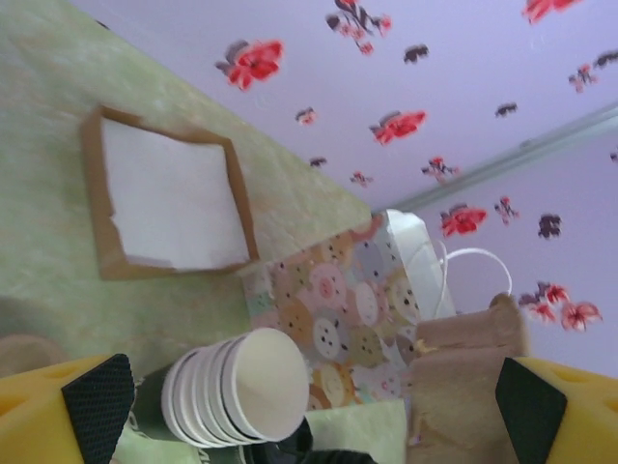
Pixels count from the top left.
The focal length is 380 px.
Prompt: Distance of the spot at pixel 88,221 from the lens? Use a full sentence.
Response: The distance between the lens and the spot at pixel 88,221 is 43.8 centimetres.

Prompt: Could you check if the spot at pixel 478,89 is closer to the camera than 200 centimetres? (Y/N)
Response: Y.

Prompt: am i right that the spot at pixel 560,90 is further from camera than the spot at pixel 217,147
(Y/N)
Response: Y.

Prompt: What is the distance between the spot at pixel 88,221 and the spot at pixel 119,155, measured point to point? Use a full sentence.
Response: Going straight from the spot at pixel 88,221 to the spot at pixel 119,155 covers 9.1 centimetres.

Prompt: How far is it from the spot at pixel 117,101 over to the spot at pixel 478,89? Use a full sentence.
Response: The vector from the spot at pixel 117,101 to the spot at pixel 478,89 has a length of 63.9 centimetres.

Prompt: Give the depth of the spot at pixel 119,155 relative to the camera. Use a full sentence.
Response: Seen from the camera, the spot at pixel 119,155 lies at a depth of 46.7 centimetres.

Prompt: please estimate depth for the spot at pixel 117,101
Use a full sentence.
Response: The image puts the spot at pixel 117,101 at a depth of 53.0 centimetres.

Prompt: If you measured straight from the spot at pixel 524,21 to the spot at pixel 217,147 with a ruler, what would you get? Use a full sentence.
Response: The segment joining the spot at pixel 524,21 and the spot at pixel 217,147 has a length of 54.0 centimetres.

